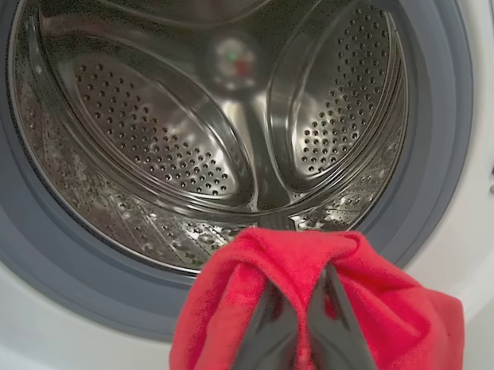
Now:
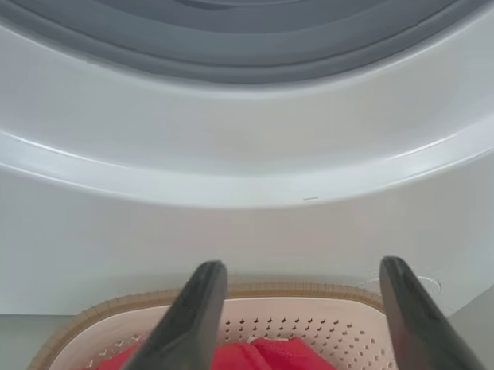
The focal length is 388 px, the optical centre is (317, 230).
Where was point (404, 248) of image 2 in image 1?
out of view
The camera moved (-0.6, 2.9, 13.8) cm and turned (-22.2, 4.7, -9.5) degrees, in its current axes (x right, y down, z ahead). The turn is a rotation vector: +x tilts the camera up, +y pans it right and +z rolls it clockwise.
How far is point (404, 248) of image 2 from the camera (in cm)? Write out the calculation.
Match in image 1: out of view, so can't triangulate
Depth ≈ 30.8 cm
